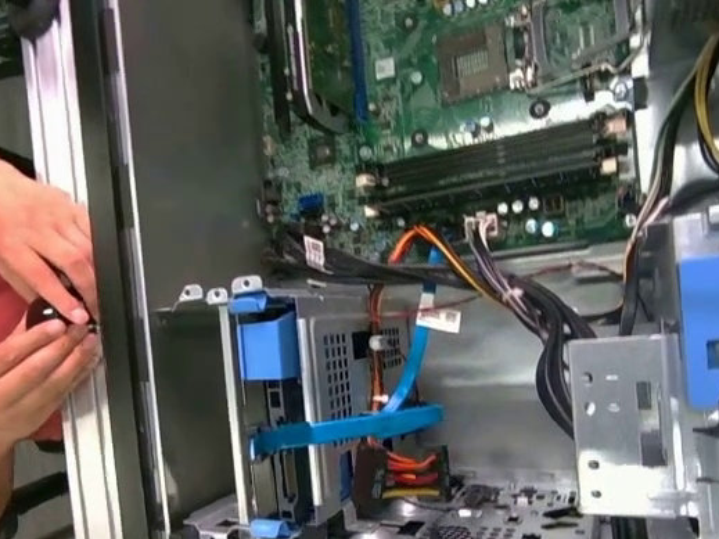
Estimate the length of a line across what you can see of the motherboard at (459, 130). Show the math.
Actual span ≈ 24.6 cm
Edge pixels: (265, 130), (631, 130)
Span in the image = 631 - 265 = 366 px
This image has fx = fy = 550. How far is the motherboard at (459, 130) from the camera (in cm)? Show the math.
Distance = focal length · actual span / span in the image = 550 · 24.6 / 366 = 37.0 cm
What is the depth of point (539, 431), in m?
0.35
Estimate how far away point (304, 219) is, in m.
0.40
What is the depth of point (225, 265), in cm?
35.5
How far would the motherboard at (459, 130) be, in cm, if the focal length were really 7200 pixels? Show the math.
Distance = focal length · actual span / span in the image = 7200 · 24.6 / 366 = 483.9 cm
